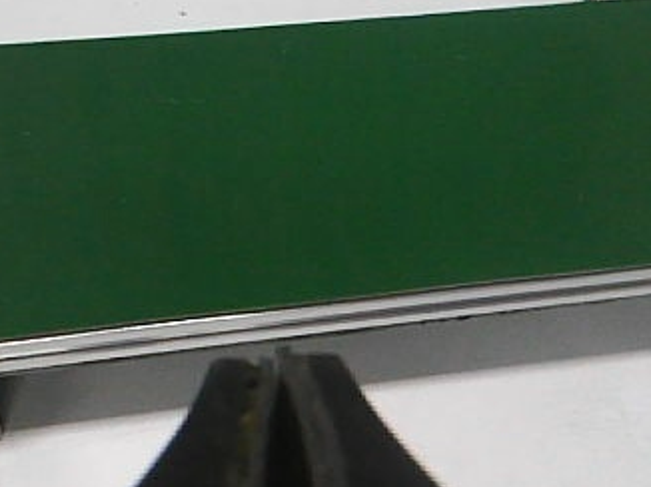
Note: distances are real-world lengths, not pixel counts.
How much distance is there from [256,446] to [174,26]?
18.38 inches

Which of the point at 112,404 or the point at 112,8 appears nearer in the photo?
the point at 112,404

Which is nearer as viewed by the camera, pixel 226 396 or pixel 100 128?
pixel 226 396

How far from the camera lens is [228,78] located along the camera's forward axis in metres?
0.424

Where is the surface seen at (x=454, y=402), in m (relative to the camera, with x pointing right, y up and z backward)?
(0.054, -0.067, -0.425)

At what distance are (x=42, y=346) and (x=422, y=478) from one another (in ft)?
0.916

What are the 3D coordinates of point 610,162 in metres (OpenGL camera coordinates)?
(0.119, 0.034, -0.417)

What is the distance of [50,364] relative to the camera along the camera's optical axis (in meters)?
0.355

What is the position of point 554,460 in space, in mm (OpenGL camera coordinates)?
(93, -89, -414)

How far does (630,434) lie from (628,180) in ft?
0.349

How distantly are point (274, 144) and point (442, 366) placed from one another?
4.81 inches

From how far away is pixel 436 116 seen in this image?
0.423 metres

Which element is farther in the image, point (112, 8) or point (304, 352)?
point (112, 8)

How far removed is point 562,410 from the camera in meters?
0.428

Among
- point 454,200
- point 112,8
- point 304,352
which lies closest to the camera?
point 454,200

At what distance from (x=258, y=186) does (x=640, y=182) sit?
0.158 metres

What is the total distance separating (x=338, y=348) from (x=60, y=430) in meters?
0.122

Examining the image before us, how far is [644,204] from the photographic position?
40.5 centimetres

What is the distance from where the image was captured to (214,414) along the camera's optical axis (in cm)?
10.4

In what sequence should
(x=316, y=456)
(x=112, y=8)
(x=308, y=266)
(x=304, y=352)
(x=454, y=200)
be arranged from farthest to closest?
(x=112, y=8) → (x=304, y=352) → (x=454, y=200) → (x=308, y=266) → (x=316, y=456)

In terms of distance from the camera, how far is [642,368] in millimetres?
443

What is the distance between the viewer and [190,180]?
1.280ft

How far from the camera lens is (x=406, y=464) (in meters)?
0.092
